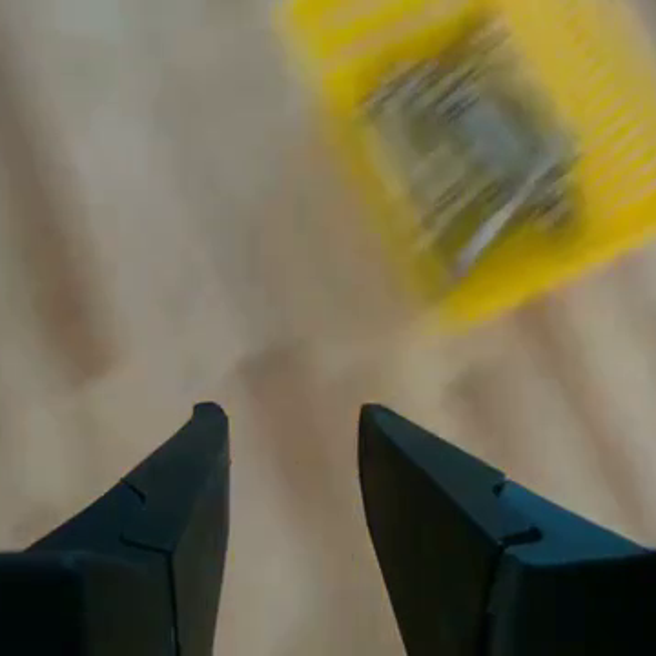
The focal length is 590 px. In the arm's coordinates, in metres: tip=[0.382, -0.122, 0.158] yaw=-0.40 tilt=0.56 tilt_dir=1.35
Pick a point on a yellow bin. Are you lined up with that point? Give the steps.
Yellow bin: at (645, 166)
Going straight down, the gripper lands at: (311, 439)
Error right in the image ≈ 0.129 m
Error up in the image ≈ 0.101 m
Image right, in the arm's axes = (cos(yaw), sin(yaw)) = (cos(-0.40), sin(-0.40)) = (0.921, -0.389)
Image up, in the arm's axes = (-sin(yaw), cos(yaw)) = (0.389, 0.921)
Move = error right · image right + error up · image up = 0.129 · (0.921, -0.389) + 0.101 · (0.389, 0.921) = (0.158, 0.043) m
Target = tip + move = (0.382, -0.122) + (0.158, 0.043) = (0.540, -0.079) m
Distance to move = √(0.158² + 0.043²) = 0.164 m
Lined up (within 0.02 m)? 0.164 ≥ 0.02, so no
